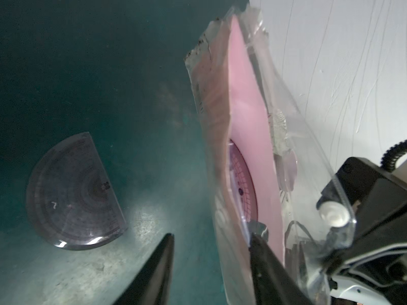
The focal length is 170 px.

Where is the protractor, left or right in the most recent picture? Left
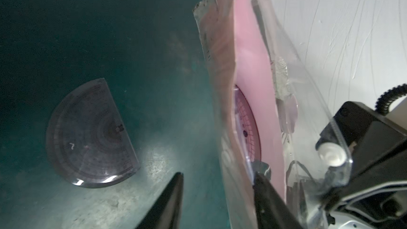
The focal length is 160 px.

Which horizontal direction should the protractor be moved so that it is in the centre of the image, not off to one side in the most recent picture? Right
